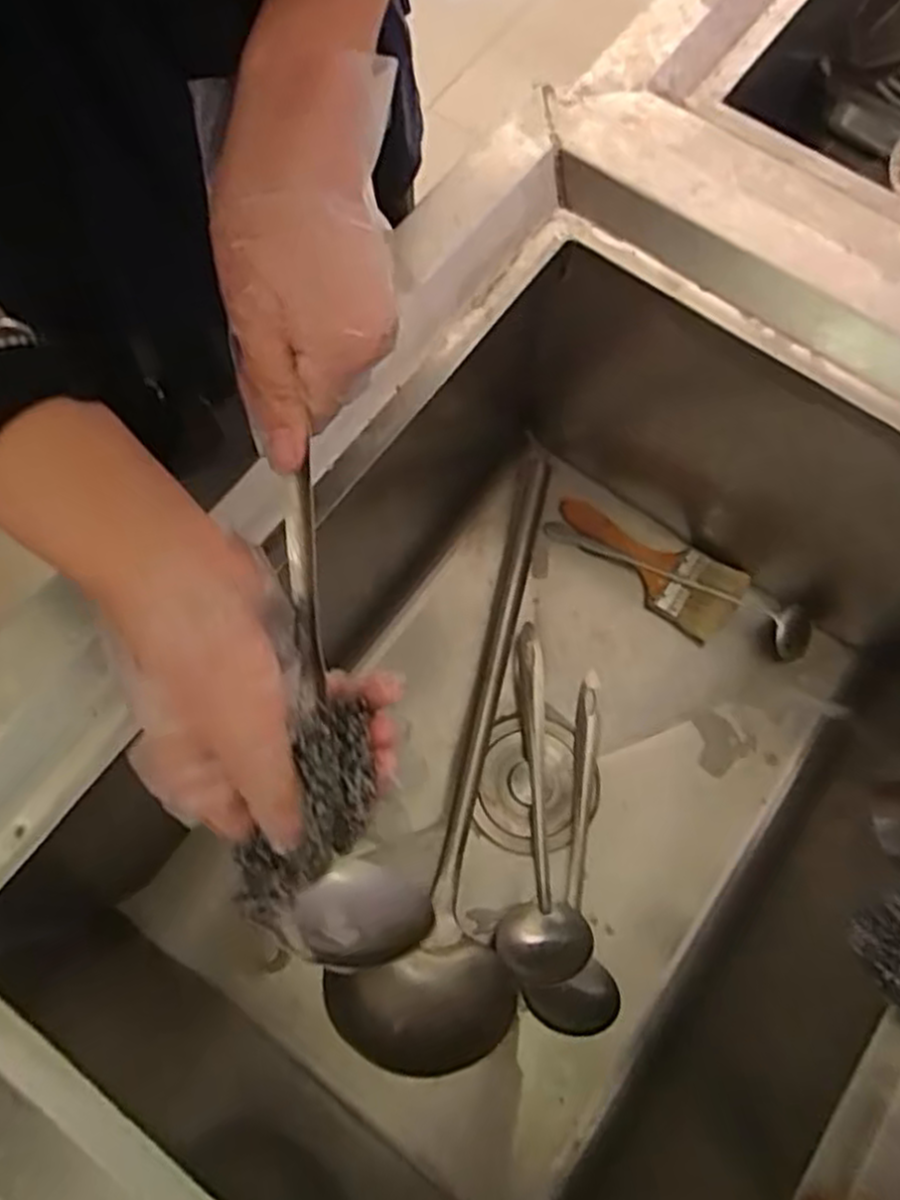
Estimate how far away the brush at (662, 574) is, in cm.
70.2
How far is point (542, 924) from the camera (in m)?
0.62
